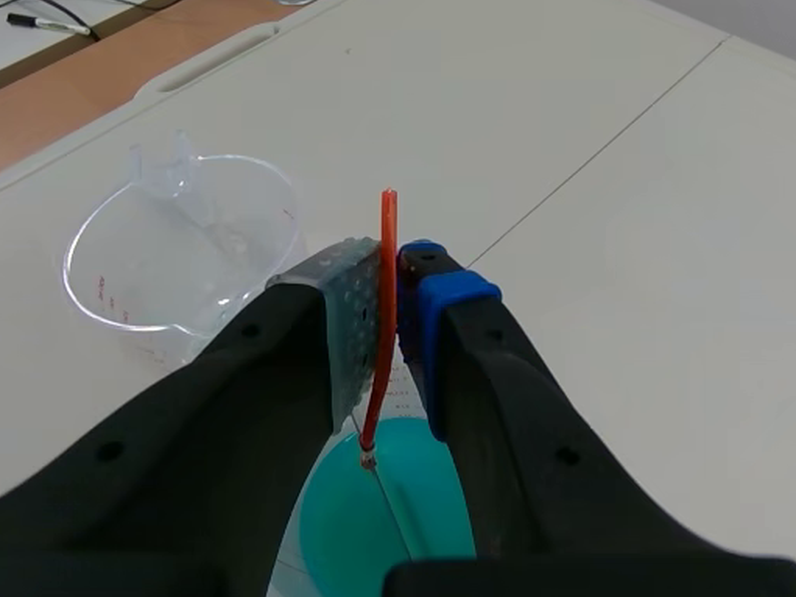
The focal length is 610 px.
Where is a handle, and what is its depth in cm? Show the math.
Position in the image: (248, 39)
Endpoints: (138, 97), (276, 25)
Apparent size = √((276 − 138)² + (97 − 25)²) = 156 px
Real size ≈ 12.1 cm
Depth = focal length × real size ÷ apparent size = 610 × 12.1 ÷ 156 = 47.3 cm
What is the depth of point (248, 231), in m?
0.350
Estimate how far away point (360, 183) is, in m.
0.379
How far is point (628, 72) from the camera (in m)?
0.430
